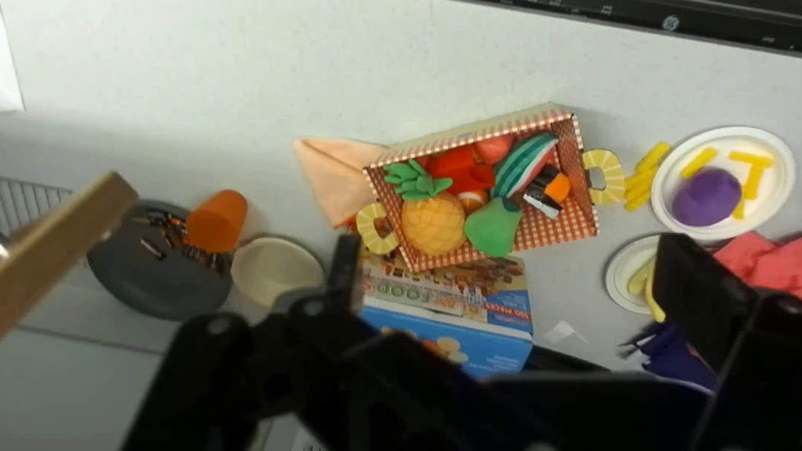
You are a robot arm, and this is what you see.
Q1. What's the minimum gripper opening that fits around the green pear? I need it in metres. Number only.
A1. 0.067

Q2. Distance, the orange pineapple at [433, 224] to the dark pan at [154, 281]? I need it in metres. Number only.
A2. 0.548

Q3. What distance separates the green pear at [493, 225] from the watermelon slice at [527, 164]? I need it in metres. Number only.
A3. 0.092

